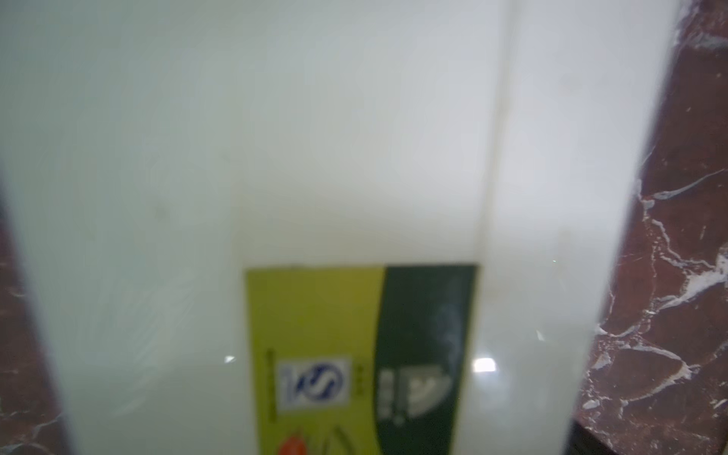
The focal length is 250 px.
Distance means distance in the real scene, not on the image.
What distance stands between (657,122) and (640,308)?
106 millimetres

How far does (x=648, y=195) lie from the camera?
0.473 ft

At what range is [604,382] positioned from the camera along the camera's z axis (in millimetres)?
171

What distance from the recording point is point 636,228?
14.8cm

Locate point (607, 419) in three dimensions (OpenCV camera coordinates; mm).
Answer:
(173, 128, 180)

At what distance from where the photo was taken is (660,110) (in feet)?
0.44

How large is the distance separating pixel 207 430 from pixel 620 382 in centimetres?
24.7

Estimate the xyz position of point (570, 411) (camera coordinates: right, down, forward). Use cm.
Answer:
(14.0, 11.7, 17.2)

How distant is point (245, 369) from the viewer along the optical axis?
0.13 meters

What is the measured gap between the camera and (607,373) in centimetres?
17.0

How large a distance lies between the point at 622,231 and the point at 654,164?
0.04 metres

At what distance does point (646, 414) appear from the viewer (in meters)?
0.18

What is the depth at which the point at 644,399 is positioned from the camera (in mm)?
180

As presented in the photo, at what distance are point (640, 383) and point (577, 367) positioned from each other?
0.187 feet

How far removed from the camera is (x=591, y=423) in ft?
0.58

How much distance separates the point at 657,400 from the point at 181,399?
0.31 m

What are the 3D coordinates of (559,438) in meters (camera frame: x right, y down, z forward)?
(0.048, 0.049, 0.062)
